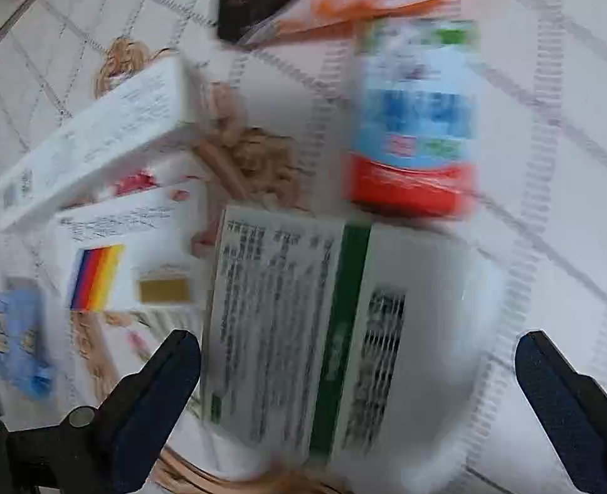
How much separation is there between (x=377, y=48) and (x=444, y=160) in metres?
0.065

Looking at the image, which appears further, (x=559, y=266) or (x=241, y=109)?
(x=241, y=109)

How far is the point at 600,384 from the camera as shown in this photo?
0.459 ft

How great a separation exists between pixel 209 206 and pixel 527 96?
0.170 metres

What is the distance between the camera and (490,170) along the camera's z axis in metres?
0.157

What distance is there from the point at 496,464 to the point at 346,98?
205 mm

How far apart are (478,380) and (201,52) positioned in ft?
0.799

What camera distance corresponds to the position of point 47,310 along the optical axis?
0.259 metres

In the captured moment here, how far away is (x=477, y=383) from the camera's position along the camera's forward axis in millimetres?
161

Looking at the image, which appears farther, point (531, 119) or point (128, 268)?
point (128, 268)

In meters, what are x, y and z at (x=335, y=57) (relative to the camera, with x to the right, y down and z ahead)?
(0.015, -0.099, 0.184)

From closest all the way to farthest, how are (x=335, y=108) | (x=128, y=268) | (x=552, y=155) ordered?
(x=552, y=155) < (x=335, y=108) < (x=128, y=268)

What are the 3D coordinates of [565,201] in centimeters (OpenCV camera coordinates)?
(11.8, -1.9, 14.5)

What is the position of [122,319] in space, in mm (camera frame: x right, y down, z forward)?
(-118, 48, 228)

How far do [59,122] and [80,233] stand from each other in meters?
0.098

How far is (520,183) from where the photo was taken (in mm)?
152

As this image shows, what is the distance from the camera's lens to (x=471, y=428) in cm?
16.2

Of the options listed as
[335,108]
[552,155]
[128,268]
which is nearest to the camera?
[552,155]

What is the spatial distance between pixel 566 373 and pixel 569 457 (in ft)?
0.072

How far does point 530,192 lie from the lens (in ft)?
0.494

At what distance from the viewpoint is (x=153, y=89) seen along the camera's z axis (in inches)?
7.83

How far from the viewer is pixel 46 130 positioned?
0.258m

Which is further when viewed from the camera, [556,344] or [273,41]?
[273,41]
